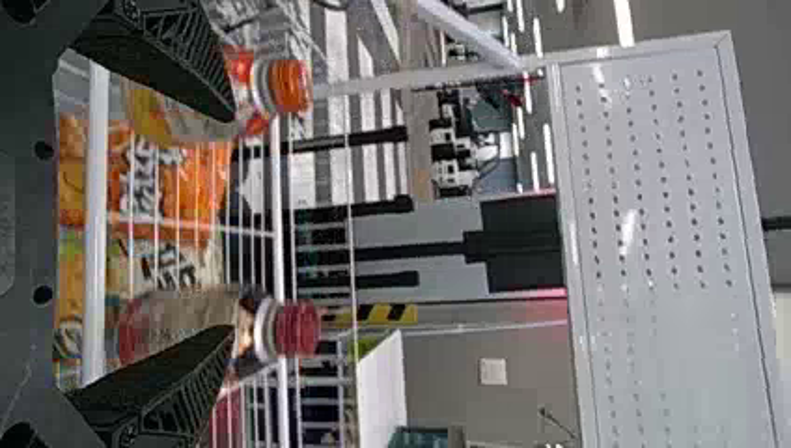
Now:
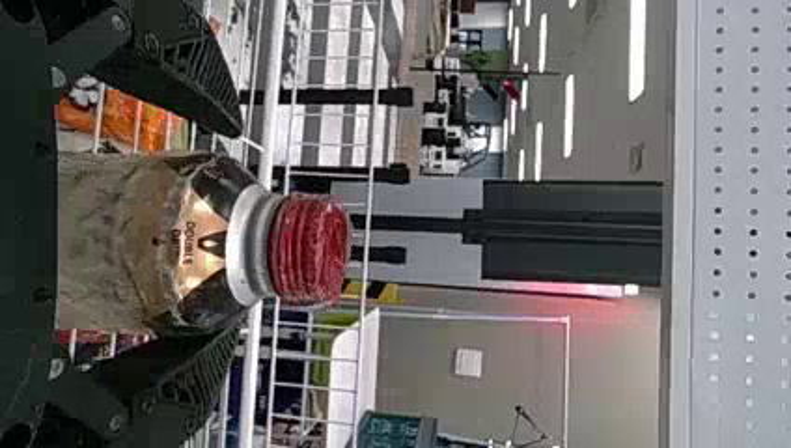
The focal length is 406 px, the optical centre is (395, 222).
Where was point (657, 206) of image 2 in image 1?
hidden
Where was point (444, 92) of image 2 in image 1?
[448, 107]
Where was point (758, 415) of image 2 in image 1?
[639, 389]
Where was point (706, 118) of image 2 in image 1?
[579, 181]
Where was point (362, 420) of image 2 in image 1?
[395, 436]
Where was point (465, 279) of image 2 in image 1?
[475, 293]
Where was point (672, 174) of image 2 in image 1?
[561, 223]
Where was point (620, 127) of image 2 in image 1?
hidden
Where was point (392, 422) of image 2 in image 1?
[423, 435]
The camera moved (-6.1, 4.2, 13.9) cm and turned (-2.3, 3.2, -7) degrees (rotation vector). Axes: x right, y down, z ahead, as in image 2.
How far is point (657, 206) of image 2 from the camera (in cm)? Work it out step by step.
Match in image 1: hidden, so can't triangulate
Depth ≈ 126.3 cm
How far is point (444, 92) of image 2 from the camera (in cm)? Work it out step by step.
Match in image 1: (448, 107)
Lens distortion: small
With the camera's turn undone = (448, 107) rotated by (2.3, -3.2, 7) degrees = (440, 96)
Shift in x = 440 - 444 = -4 px, too small to triangulate
Depth ≈ 911.4 cm
